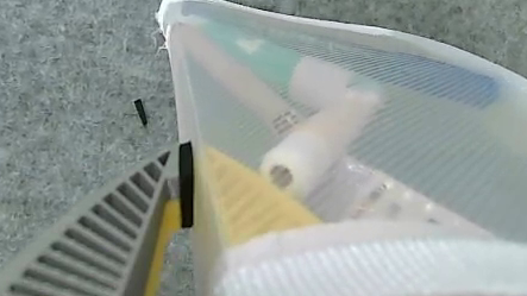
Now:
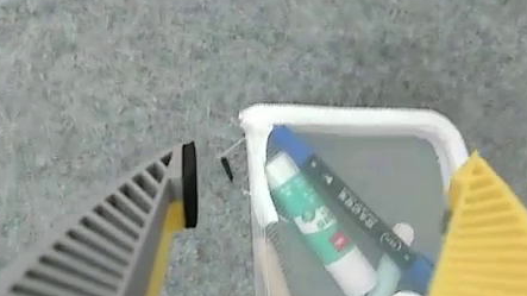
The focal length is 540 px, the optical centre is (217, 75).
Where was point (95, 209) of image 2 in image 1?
on the gripper
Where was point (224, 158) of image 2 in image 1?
[138, 101]
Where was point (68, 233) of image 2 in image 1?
on the gripper
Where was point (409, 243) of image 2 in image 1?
moved
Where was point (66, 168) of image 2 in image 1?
out of view
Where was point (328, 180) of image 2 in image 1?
moved
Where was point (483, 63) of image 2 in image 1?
[431, 12]
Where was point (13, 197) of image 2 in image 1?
out of view
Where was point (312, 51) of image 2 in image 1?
out of view
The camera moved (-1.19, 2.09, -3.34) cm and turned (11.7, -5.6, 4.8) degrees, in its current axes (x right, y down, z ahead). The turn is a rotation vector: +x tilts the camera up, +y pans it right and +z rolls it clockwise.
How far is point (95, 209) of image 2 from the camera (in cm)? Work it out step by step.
Same point in image 1: it moves with the camera, so can't triangulate
Depth ≈ 10.5 cm
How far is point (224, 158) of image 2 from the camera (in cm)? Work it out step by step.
Same point in image 1: (138, 101)
Lens distortion: small
Corrected for the turn = (138, 101) rotated by (-11.7, 5.6, -4.8) degrees = (197, 218)
Disparity in y = 218 − 158 = 60 px
Pixels from centre = 218 − 75 = 143 px
Depth = (focal length × move down − pixels from centre × move ahead) ÷ disparity = (540 × 2.09 − 143 × (-3.34)) ÷ 60 = (1128.6 − (-477.62)) ÷ 60 = 1606.22 ÷ 60 = 26.8 cm
